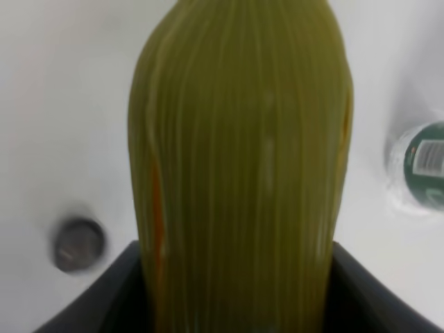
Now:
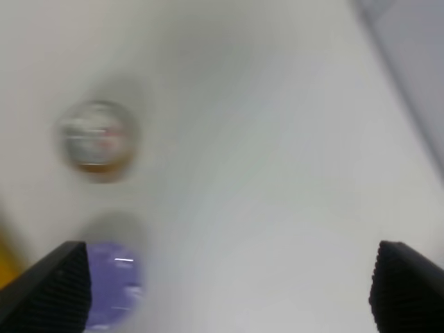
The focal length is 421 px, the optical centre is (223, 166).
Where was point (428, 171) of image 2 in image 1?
out of view
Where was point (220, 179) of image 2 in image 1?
out of view
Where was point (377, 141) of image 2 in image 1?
out of view
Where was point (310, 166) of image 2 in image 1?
out of view
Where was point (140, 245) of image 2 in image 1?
out of view
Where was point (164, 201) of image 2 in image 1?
out of view
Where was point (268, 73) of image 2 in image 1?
out of view
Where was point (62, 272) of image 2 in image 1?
on the gripper
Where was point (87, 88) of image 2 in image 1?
out of view
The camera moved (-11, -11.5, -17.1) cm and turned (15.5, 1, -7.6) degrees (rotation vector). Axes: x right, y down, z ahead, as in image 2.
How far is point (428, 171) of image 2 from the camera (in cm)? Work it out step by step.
Match in image 1: out of view, so can't triangulate
Depth by eye: about 52.5 cm
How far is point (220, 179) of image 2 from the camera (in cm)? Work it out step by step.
Match in image 1: out of view, so can't triangulate
Depth by eye: about 47.0 cm
